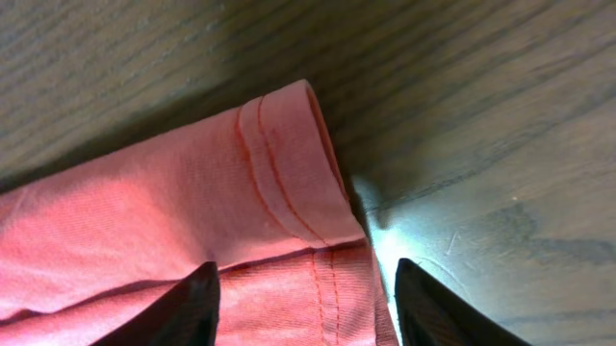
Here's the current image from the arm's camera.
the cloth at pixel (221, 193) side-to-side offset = 2.3 cm left.
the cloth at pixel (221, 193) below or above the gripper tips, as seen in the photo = Above.
